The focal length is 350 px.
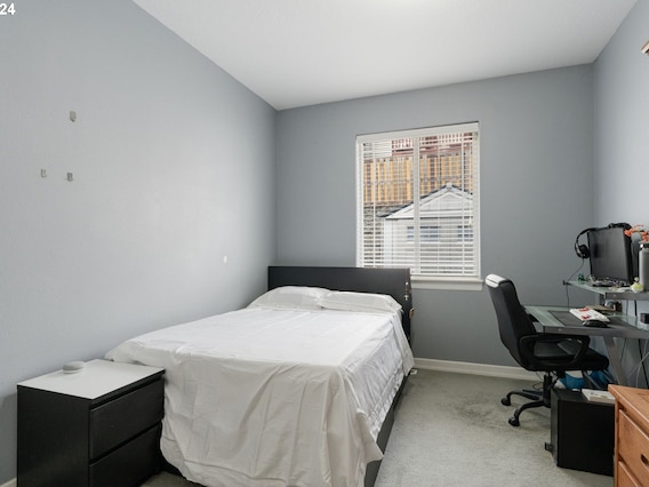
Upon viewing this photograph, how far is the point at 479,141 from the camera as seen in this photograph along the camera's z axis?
350 centimetres

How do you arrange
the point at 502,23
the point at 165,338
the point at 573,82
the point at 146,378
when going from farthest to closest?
the point at 573,82, the point at 502,23, the point at 165,338, the point at 146,378

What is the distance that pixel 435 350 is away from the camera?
3.61m

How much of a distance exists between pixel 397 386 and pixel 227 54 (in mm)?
3045

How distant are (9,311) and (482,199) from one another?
3.66m

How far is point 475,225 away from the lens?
3.57 m

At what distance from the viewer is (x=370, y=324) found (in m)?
2.71

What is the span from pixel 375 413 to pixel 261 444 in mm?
613

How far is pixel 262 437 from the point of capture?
1661 mm

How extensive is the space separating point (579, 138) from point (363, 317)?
2549mm

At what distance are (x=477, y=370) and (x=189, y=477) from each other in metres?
2.77

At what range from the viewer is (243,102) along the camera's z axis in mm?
3652

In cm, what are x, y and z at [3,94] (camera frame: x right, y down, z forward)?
(-155, -72, 173)

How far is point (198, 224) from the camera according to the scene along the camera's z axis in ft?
9.89

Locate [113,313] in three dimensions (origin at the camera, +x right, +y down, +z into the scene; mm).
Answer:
(-1344, 448, 2264)

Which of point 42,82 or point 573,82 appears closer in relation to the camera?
point 42,82

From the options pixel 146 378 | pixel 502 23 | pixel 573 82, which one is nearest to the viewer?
pixel 146 378

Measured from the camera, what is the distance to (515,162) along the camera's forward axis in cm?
337

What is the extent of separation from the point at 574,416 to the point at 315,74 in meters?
3.33

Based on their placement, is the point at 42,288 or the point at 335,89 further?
the point at 335,89

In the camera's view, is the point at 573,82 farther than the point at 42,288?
Yes

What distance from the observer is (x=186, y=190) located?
2.89 m

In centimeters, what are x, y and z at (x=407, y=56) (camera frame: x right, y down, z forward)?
(72, -163, 306)
